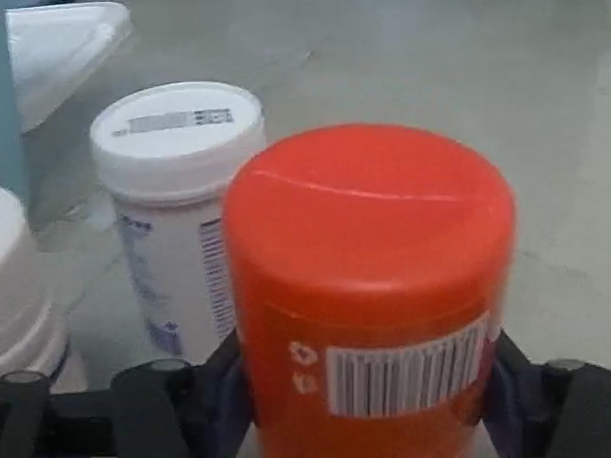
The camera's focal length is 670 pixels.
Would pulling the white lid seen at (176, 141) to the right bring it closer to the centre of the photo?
yes
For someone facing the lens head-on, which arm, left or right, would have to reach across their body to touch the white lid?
left
